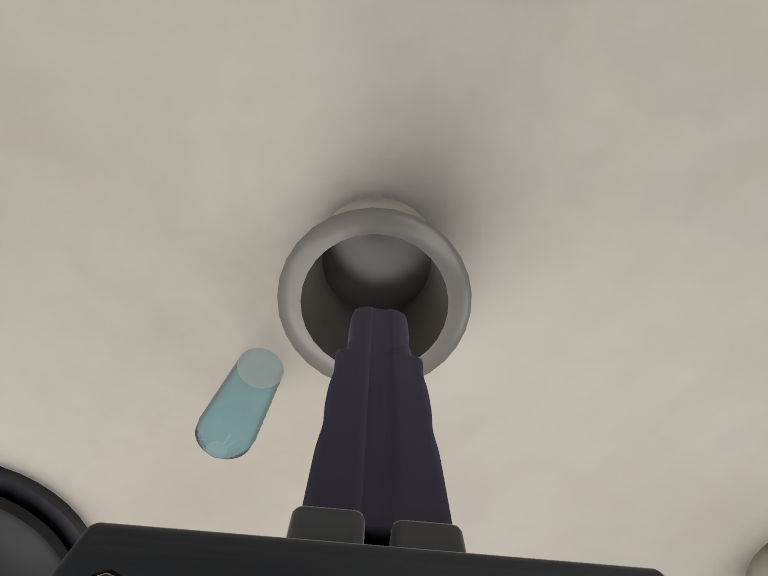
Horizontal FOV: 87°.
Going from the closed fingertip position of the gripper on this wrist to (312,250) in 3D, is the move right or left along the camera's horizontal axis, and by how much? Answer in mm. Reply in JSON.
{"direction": "left", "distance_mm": 32}

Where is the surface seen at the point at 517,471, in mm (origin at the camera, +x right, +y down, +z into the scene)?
(115, 158, 350)

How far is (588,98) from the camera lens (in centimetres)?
25.1

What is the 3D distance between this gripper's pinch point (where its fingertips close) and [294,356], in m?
0.162

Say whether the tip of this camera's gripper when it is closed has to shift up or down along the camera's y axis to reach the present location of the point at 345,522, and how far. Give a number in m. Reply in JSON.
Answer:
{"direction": "down", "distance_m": 0.023}

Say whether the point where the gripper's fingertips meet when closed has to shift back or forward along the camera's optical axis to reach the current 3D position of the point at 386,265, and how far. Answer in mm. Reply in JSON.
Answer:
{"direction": "forward", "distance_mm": 109}

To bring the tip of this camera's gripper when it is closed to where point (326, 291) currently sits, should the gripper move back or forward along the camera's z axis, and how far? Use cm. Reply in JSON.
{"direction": "forward", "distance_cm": 10.2}

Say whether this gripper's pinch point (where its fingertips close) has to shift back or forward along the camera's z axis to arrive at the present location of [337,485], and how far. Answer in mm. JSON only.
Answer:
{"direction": "back", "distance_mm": 90}

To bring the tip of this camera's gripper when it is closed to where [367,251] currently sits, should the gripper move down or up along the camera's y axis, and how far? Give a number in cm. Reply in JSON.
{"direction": "up", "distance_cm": 4.1}

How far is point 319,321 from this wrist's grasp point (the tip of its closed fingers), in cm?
7.3

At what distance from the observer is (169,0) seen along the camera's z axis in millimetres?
233

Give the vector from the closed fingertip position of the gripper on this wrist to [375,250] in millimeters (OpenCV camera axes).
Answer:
(-3, -41, 105)

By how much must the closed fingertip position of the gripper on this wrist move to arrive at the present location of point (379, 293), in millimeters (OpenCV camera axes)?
(-1, -12, 116)

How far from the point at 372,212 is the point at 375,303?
0.108m

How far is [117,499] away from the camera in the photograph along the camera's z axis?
35.9cm

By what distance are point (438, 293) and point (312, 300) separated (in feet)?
0.238

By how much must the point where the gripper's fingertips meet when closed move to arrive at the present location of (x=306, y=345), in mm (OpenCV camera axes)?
(-38, 14, 43)

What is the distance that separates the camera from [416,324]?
24.8 cm

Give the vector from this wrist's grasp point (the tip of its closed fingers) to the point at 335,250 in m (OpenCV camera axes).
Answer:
(-0.030, -0.041, 0.105)

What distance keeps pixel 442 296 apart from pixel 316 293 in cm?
7.6
